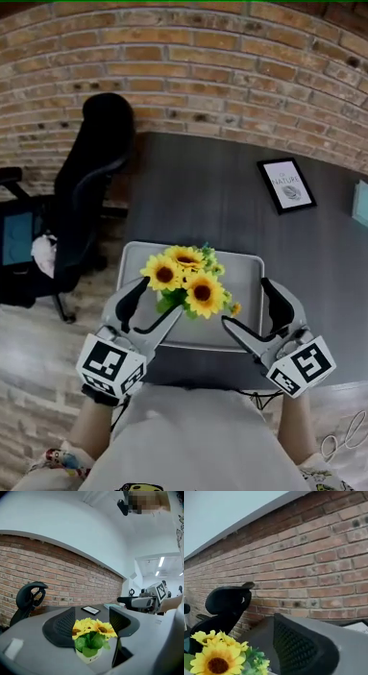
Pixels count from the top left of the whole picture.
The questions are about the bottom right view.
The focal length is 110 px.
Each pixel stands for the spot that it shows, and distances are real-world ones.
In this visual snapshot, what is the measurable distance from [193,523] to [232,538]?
67.3 centimetres

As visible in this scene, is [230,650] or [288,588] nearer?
[230,650]

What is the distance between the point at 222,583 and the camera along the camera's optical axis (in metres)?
0.953

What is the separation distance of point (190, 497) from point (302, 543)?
1.593 metres

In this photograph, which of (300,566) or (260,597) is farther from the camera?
(260,597)

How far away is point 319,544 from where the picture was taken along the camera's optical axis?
573 millimetres

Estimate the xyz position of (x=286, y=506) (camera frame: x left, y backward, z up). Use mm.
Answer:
(-104, -586, 450)

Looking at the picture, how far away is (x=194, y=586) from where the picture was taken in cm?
128.4

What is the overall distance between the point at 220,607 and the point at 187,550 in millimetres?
1193

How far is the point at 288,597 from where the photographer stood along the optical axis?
693 millimetres

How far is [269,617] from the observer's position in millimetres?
748

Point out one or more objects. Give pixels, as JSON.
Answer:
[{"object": "flower", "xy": [216, 664]}]

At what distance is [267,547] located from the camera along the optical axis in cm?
69.6

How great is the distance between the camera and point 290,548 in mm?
640

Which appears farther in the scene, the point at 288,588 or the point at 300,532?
the point at 288,588

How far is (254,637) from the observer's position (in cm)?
50.4

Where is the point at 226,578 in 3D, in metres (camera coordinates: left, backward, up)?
(0.446, -0.919, 0.033)

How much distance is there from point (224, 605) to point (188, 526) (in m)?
1.318
